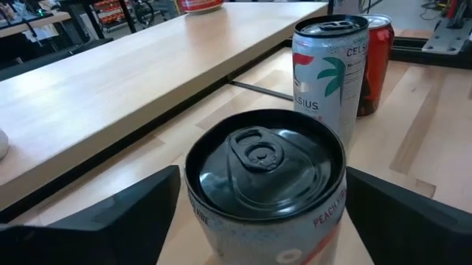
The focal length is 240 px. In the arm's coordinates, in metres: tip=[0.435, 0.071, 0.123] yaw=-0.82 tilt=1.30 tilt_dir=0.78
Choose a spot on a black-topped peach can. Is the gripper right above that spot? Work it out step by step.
Black-topped peach can: pixel (266, 187)
Where the gripper would land: (260, 176)
Offset right in the image ≈ 0.001 m
Offset up in the image ≈ -0.028 m
Image right, in the arm's axes = (cos(yaw), sin(yaw)) = (cos(-0.82), sin(-0.82)) = (0.682, -0.731)
Image up, in the arm's axes = (-sin(yaw), cos(yaw)) = (0.731, 0.682)
Move = offset right * image right + offset up * image up = 0.001 * (0.682, -0.731) + (-0.028) * (0.731, 0.682) = (-0.020, -0.020) m
Goal = tip + move = (0.435, 0.071) + (-0.020, -0.020) = (0.415, 0.051) m
Distance to move = sqrt((-0.020)^2 + (-0.020)^2) = 0.028 m
Lined up (within 0.02 m)? 0.028 >= 0.02, so no
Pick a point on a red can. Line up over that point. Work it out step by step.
Red can: pixel (376, 62)
Where the gripper would land: (260, 176)
Offset right in the image ≈ 0.148 m
Offset up in the image ≈ 0.195 m
Image right, in the arm's axes = (cos(yaw), sin(yaw)) = (cos(-0.82), sin(-0.82)) = (0.682, -0.731)
Image up, in the arm's axes = (-sin(yaw), cos(yaw)) = (0.731, 0.682)
Move = offset right * image right + offset up * image up = 0.148 * (0.682, -0.731) + 0.195 * (0.731, 0.682) = (0.243, 0.025) m
Goal = tip + move = (0.435, 0.071) + (0.243, 0.025) = (0.678, 0.096) m
Distance to move = sqrt(0.243^2 + 0.025^2) = 0.244 m
Lined up to begin with (within 0.02 m)? 0.244 >= 0.02, so no
